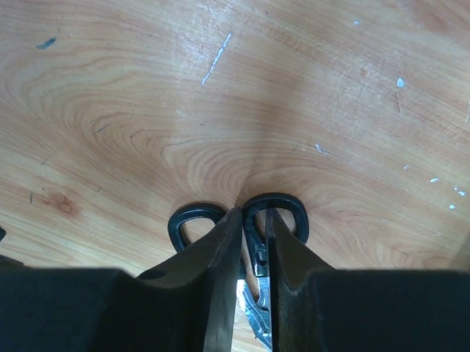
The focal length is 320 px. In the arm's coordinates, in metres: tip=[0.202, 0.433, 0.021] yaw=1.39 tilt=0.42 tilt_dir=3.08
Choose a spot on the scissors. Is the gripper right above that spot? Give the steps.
Scissors: at (280, 201)
Going straight down, the gripper lands at: (253, 215)
Error right in the picture ≈ 0.013 m
Error up in the picture ≈ 0.008 m
Picture right, in the arm's axes = (cos(yaw), sin(yaw)) = (cos(1.39), sin(1.39)) = (0.180, 0.984)
Picture up, in the arm's axes = (-sin(yaw), cos(yaw)) = (-0.984, 0.180)
Move = error right · picture right + error up · picture up = 0.013 · (0.180, 0.984) + 0.008 · (-0.984, 0.180) = (-0.006, 0.014) m
Goal = tip + move = (0.202, 0.433) + (-0.006, 0.014) = (0.196, 0.447) m
Length of the move = √((-0.006)² + 0.014²) = 0.015 m
Lined up (within 0.02 m)? 0.015 < 0.02, so yes
